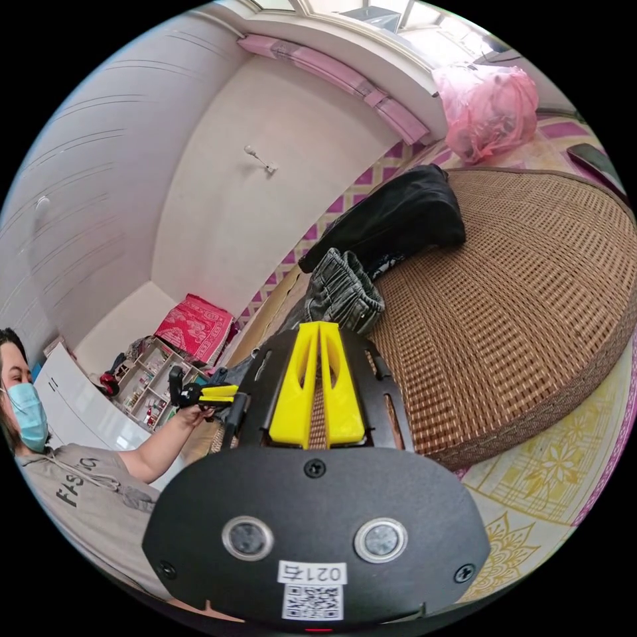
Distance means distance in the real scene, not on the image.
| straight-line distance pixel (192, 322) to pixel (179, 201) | 68 in. |
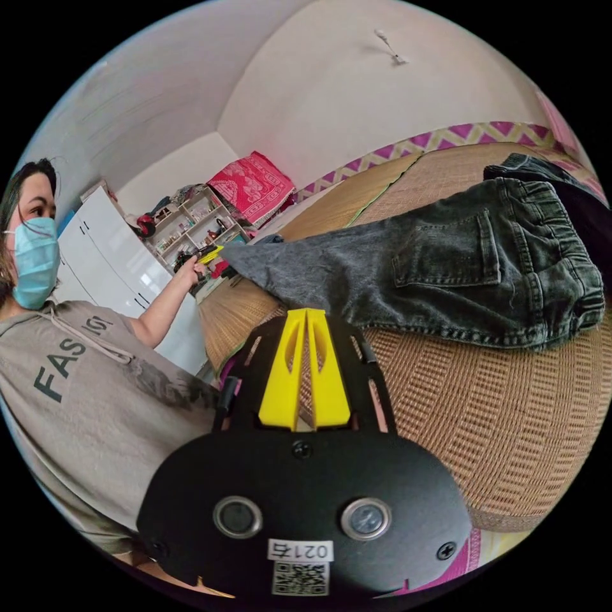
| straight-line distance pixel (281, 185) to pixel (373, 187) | 78 in. |
